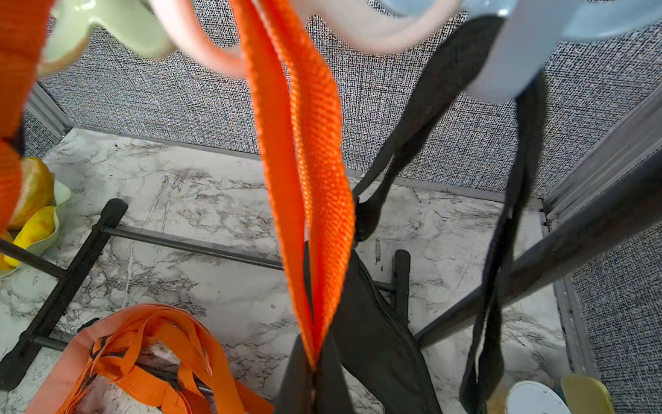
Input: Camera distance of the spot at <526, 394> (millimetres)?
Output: 382 millimetres
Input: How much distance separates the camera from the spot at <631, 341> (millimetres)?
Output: 446 millimetres
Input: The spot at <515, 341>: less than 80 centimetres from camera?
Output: Yes
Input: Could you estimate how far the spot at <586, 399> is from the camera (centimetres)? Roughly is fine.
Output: 39 centimetres
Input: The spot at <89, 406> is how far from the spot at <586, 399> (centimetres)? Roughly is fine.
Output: 68 centimetres
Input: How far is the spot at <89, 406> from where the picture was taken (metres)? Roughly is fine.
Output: 0.42 metres
